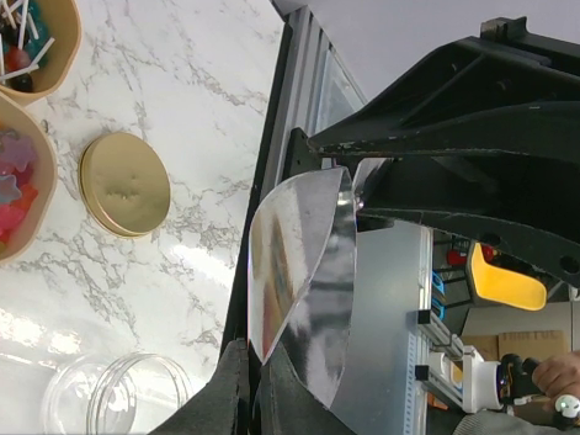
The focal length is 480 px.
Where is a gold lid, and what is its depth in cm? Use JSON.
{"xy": [124, 184], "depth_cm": 38.1}
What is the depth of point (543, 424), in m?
1.039
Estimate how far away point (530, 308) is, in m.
3.307
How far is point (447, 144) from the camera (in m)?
0.190
